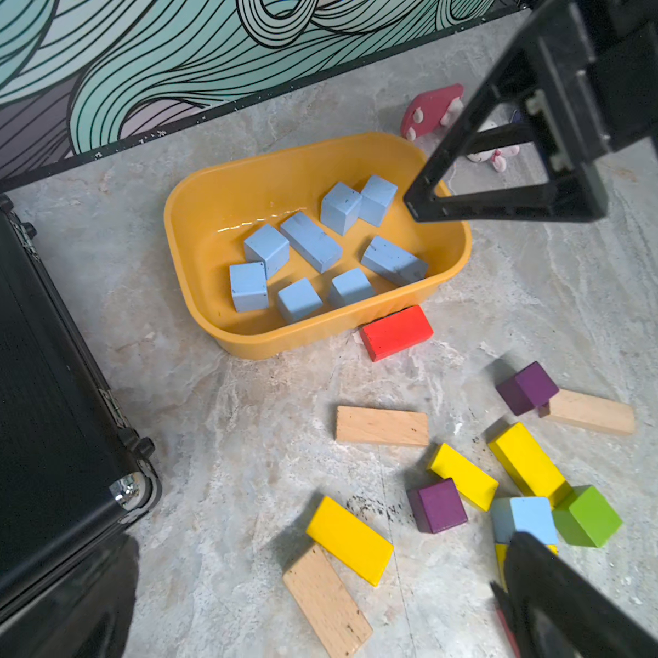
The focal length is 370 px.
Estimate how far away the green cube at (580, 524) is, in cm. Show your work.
True span: about 4.2 cm
Edges: (566, 541), (605, 498)
Apparent span = sqrt((605 - 566)^2 + (541 - 498)^2) = 58 px
Distance = focal length * true span / apparent span = 370 * 4.2 / 58 = 26.8 cm
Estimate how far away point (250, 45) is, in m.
0.451
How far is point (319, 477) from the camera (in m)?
0.294
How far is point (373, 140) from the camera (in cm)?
36.1
